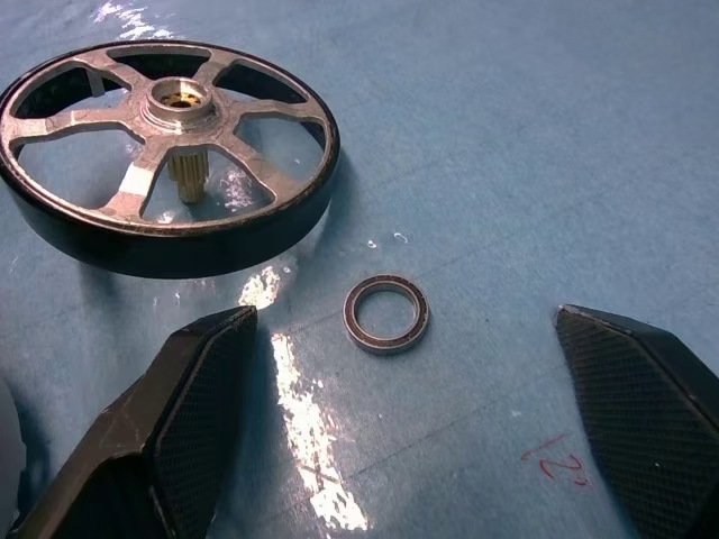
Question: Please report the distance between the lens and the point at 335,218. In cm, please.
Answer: roughly 13.1 centimetres

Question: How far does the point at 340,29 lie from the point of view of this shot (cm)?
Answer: roughly 19.7 centimetres

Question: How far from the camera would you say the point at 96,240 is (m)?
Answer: roughly 0.090 metres

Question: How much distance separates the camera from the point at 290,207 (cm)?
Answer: roughly 10.5 centimetres

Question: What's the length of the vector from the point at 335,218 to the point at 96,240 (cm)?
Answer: roughly 6.3 centimetres

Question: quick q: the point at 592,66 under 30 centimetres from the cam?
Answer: yes

